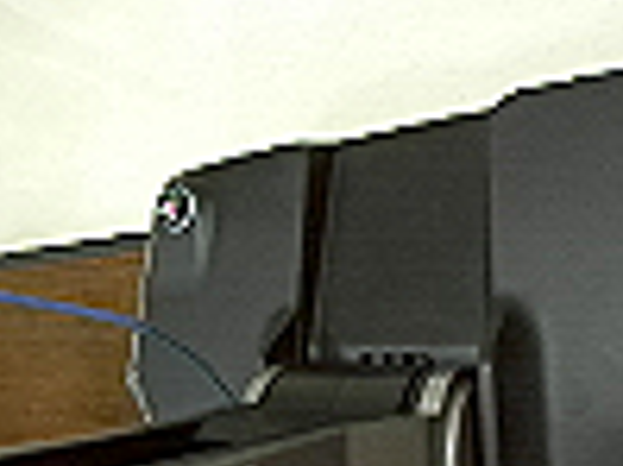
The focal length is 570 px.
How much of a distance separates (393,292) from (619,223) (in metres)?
0.206

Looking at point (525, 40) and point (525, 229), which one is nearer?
point (525, 229)

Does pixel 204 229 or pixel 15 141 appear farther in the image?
pixel 15 141

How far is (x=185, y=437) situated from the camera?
0.312 m

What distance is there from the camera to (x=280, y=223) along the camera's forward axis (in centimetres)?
59.7

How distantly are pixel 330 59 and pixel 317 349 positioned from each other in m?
0.549

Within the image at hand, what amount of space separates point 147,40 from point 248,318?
2.685 ft

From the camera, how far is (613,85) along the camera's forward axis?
0.441 metres

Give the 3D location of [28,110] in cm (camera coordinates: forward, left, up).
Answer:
(139.6, 66.7, 29.0)

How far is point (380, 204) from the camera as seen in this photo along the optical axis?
0.582 metres

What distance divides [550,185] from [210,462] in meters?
0.343

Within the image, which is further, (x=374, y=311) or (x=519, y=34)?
(x=519, y=34)

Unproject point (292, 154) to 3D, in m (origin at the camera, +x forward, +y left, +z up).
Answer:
(0.612, 0.019, 0.084)

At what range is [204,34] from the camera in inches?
43.37

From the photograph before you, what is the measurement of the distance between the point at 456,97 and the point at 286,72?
1.025 feet

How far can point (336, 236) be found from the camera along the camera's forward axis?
1.962ft

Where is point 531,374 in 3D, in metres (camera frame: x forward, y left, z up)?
(0.413, -0.165, -0.106)

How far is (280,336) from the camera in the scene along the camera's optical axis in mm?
553

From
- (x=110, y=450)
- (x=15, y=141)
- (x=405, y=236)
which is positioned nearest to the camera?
(x=110, y=450)

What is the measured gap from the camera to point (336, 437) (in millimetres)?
302

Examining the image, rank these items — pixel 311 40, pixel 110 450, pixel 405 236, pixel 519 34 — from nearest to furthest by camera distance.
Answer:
pixel 110 450 < pixel 405 236 < pixel 519 34 < pixel 311 40

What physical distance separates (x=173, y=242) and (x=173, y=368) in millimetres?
147

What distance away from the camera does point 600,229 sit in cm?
42.0
